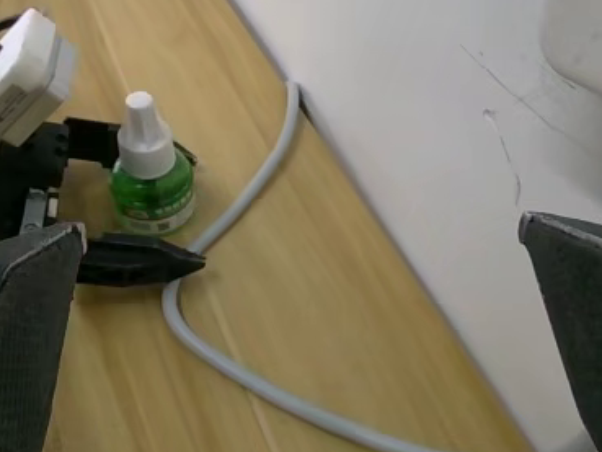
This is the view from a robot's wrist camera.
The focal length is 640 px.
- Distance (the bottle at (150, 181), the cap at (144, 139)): 2.3 cm
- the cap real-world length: 4.4 cm
